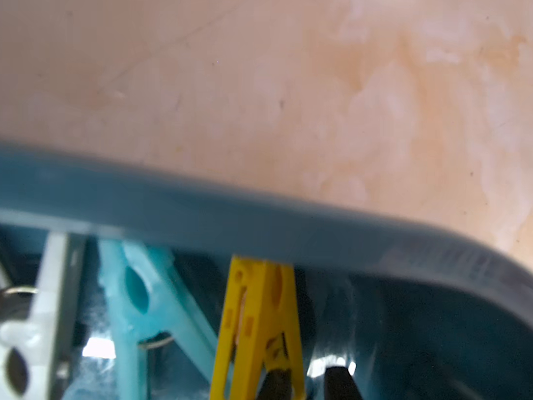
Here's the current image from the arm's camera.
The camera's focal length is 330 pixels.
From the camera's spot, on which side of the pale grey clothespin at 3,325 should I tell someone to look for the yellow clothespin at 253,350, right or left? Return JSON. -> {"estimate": "right"}
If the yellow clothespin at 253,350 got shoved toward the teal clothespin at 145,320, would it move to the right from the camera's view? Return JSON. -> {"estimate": "no"}
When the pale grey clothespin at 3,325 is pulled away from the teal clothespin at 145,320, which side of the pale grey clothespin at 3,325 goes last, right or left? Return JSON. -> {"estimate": "right"}
